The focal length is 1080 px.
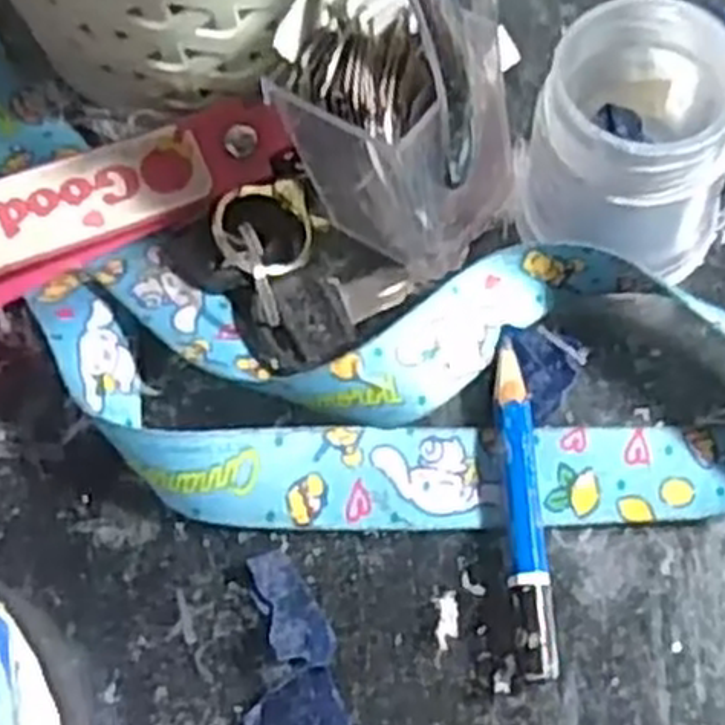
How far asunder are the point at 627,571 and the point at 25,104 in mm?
178

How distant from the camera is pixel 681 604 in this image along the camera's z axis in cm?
21.2

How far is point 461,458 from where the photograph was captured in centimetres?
22.3

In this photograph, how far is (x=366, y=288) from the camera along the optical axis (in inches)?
9.36

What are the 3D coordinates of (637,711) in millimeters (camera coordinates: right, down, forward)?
(52, 66, 205)

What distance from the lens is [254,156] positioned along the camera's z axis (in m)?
0.25

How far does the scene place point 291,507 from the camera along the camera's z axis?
0.22 m

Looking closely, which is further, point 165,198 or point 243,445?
point 165,198

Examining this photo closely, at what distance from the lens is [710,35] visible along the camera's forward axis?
0.675ft

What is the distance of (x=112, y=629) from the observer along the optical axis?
0.22 meters

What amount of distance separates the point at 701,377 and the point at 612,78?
0.220 ft

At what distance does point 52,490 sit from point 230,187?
0.249 ft

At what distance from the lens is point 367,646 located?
21.2 centimetres

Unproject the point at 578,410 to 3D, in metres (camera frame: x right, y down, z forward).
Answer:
(0.046, 0.010, 0.227)

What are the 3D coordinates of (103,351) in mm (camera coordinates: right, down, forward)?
(-55, -2, 230)

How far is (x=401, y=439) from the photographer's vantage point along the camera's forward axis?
22.2 cm

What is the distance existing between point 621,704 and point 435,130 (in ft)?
0.37

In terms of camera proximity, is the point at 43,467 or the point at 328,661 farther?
the point at 43,467

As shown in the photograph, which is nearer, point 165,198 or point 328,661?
point 328,661
